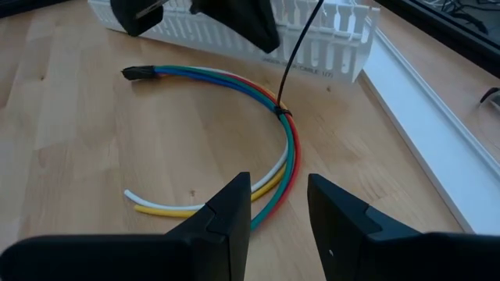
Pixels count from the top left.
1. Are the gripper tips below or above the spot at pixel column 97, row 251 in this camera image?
Above
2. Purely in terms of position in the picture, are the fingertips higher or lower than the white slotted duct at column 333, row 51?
Lower
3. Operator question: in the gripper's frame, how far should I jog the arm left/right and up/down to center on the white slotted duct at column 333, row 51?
6.2 cm to the right, 5.1 cm up
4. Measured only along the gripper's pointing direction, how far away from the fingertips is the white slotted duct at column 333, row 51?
14.4 cm
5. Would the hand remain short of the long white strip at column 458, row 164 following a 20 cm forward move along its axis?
No
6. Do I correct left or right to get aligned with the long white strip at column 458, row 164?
Right
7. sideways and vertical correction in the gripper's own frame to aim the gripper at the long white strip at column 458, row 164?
15.9 cm to the right, 3.5 cm down
